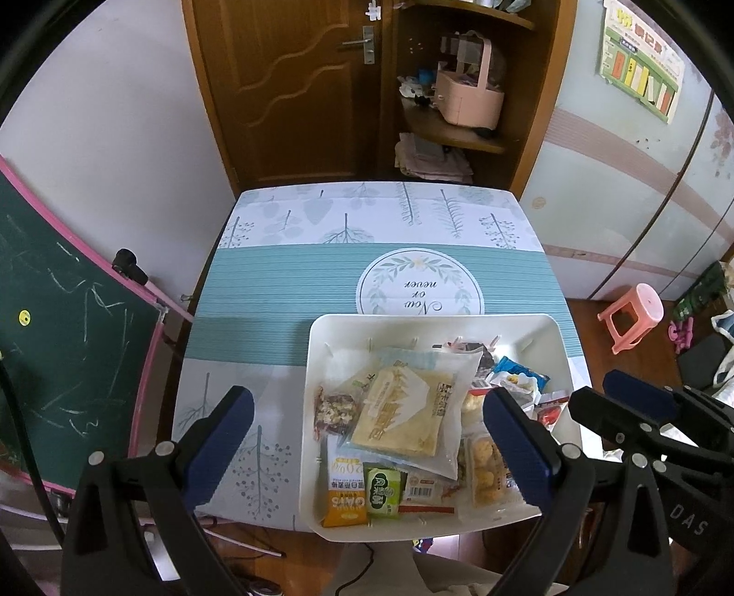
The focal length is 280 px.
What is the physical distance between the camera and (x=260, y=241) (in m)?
0.507

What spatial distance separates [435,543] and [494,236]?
3.184ft

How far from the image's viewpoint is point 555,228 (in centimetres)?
85.0

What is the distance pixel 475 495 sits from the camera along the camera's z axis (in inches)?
8.49

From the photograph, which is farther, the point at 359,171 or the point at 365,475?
the point at 359,171

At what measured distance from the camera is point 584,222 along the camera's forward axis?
2.639ft

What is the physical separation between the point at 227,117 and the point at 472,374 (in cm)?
150.2

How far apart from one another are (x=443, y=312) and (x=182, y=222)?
1.173 m

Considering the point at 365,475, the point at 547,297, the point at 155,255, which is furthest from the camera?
the point at 155,255

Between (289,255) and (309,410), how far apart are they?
0.295 m

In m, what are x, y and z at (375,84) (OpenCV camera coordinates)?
(0.040, -0.949, 0.998)

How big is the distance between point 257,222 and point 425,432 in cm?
49.2

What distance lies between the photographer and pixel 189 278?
1.132m

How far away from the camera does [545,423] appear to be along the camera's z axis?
254 mm

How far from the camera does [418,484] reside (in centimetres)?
27.3

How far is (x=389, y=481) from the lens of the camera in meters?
0.274

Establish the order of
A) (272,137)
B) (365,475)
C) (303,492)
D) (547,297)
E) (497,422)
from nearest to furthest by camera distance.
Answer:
(497,422)
(303,492)
(365,475)
(547,297)
(272,137)

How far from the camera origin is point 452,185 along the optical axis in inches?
24.01

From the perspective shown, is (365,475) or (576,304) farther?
(576,304)

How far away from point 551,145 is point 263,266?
0.806m

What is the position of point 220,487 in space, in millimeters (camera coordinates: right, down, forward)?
(-193, 247, 274)

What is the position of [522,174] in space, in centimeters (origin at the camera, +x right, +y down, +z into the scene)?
(44.9, -36.1, 67.6)
